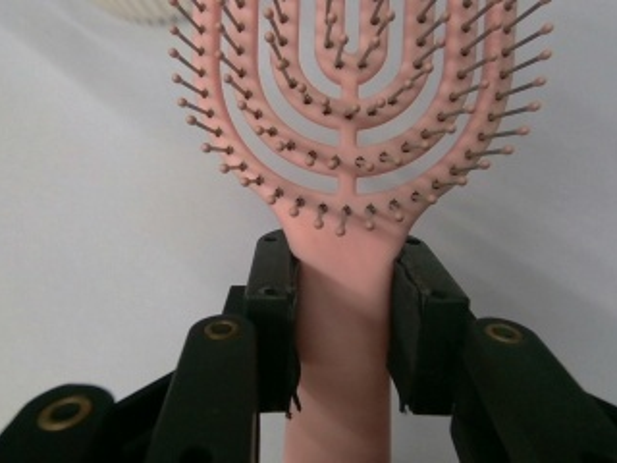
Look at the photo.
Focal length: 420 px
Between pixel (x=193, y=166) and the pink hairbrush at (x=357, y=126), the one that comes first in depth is the pink hairbrush at (x=357, y=126).
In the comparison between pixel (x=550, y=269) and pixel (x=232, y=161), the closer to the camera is pixel (x=232, y=161).
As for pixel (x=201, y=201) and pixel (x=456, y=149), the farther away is pixel (x=201, y=201).
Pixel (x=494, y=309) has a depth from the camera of 16 centimeters.
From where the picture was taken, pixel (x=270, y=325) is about 7 centimeters away.
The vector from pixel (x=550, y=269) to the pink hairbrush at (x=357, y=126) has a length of 12 centimeters.
